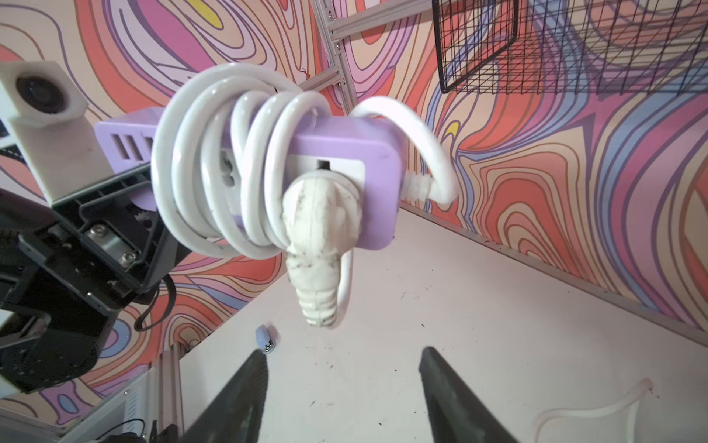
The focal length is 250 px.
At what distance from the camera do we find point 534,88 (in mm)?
384

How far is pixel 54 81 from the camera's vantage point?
0.509 ft

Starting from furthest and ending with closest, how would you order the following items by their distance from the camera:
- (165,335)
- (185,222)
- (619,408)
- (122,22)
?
(165,335) → (122,22) → (619,408) → (185,222)

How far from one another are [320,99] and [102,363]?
2.671 feet

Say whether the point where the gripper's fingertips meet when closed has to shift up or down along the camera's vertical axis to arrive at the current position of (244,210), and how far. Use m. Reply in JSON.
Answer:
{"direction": "up", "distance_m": 0.055}

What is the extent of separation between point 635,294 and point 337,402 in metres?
0.54

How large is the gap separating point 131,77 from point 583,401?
0.87 metres

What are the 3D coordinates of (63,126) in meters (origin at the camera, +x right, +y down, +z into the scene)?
(-0.180, -0.057, 0.160)

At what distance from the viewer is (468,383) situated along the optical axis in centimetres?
39.1

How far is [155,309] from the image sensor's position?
60.8cm

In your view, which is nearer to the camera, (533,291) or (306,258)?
(306,258)

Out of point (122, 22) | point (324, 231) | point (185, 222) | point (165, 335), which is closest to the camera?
point (324, 231)

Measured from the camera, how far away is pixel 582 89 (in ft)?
1.11

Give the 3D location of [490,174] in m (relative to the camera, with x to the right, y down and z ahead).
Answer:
(0.309, -0.090, 0.512)

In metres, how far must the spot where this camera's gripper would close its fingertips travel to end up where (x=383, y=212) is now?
0.06

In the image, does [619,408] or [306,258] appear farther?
[619,408]

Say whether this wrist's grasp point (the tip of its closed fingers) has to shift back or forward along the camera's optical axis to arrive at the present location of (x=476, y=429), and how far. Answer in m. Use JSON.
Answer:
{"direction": "back", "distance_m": 0.035}

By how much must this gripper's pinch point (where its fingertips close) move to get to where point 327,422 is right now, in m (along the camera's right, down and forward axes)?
(-0.025, 0.266, 0.323)

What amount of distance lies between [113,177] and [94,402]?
0.79 m

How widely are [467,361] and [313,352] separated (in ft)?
0.95

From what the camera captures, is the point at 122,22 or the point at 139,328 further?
the point at 139,328

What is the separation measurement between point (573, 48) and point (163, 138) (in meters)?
0.47

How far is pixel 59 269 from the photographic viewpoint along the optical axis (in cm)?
14.7

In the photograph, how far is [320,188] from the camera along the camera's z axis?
0.09 meters

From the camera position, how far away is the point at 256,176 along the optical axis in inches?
3.73

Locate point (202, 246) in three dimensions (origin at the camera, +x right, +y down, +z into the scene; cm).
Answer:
(-6.6, 1.1, 11.8)

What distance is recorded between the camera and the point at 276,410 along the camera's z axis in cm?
45.9
